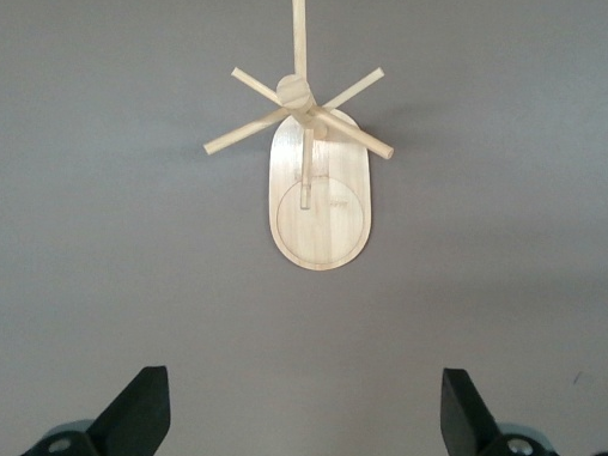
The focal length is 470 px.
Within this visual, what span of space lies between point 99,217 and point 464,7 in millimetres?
573

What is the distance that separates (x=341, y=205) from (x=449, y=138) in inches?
6.71

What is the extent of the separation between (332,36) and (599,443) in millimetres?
679

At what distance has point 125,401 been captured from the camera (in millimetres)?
129

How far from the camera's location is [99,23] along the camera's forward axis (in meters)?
0.637

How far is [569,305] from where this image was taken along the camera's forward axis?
61.6 centimetres

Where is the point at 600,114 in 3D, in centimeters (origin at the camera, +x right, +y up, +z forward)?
(39.5, 15.2, 58.8)

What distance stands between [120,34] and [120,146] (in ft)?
0.495

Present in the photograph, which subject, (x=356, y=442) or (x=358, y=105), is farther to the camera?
(x=356, y=442)

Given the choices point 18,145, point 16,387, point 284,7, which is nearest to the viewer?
point 284,7

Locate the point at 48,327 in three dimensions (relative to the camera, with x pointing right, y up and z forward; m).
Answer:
(-0.368, -0.143, 0.693)

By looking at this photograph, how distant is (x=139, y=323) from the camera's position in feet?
2.232

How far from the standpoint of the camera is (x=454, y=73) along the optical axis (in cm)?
60.0

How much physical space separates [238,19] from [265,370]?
0.486 meters

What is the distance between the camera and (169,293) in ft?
2.200

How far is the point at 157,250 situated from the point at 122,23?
12.29 inches

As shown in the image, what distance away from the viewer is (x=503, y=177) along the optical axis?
0.608 meters

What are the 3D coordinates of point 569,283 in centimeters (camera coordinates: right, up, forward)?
(36.4, -7.6, 61.3)

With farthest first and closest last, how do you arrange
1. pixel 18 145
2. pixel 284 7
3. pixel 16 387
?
pixel 16 387, pixel 18 145, pixel 284 7

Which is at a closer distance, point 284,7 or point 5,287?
point 284,7

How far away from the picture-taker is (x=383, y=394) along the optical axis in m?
0.658

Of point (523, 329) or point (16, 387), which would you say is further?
point (16, 387)

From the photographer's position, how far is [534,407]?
0.636 meters
